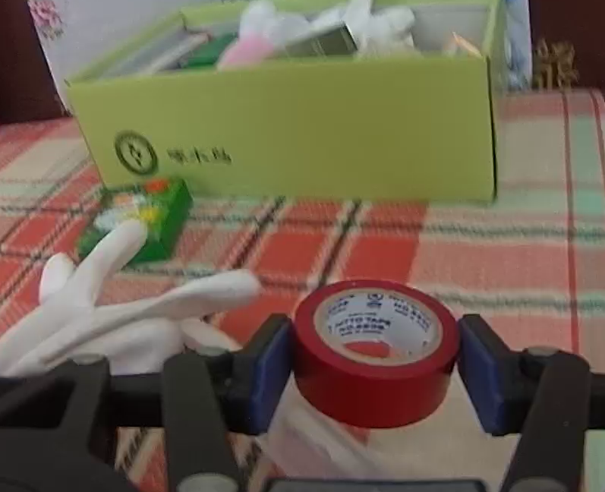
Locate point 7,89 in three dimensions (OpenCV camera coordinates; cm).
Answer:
(-36.2, -17.6, 59.8)

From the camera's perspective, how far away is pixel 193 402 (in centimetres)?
8.2

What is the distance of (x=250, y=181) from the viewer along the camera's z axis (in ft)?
1.13

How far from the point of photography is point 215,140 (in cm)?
33.2

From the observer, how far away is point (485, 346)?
107 millimetres

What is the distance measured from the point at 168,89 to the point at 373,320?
9.23 inches

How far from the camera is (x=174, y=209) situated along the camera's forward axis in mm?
333

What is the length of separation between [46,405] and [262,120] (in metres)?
0.25

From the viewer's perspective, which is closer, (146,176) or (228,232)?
(228,232)

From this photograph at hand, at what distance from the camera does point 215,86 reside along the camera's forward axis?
0.30 m

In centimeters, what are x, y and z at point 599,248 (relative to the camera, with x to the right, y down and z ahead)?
(14.6, 0.4, 25.2)

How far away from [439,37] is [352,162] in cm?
15.4

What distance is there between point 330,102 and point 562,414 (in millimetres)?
237

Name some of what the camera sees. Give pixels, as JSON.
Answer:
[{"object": "red tape roll", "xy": [375, 355]}]

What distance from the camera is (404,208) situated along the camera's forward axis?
0.31m

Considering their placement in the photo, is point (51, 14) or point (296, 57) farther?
point (51, 14)

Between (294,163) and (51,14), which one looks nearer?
(294,163)

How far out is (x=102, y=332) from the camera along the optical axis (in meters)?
0.18
